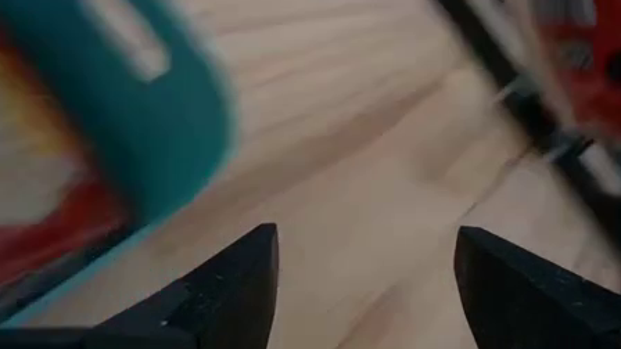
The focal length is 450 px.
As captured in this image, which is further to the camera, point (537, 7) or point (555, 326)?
point (537, 7)

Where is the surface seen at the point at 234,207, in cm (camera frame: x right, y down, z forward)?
(-5.2, 2.3, 31.7)

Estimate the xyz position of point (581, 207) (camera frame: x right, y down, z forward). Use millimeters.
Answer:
(387, 47, 621)

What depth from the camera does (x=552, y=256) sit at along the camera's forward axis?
0.524 metres

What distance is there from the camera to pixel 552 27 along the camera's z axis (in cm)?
21.0

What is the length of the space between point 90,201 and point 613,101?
265 millimetres

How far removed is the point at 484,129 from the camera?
1.845 ft

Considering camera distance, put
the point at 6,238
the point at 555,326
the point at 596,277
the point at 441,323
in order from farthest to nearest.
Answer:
the point at 596,277, the point at 441,323, the point at 6,238, the point at 555,326

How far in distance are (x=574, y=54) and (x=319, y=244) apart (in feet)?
0.693

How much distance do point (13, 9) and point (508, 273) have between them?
27.5 centimetres

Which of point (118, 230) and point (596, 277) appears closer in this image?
point (118, 230)

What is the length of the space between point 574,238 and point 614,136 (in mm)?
403

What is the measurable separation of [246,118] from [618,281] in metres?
0.558

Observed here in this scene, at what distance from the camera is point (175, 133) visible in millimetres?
228

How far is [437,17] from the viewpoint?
24.73 inches

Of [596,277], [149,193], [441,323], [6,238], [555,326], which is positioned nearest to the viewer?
[555,326]

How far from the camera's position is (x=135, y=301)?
10.13 inches

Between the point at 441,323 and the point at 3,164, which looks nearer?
the point at 3,164

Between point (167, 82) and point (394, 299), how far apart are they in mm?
244

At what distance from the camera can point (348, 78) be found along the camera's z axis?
0.452 meters

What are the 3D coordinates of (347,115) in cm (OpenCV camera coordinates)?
(3.5, -5.6, 42.6)

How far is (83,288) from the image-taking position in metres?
0.247

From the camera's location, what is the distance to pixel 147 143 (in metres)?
0.242
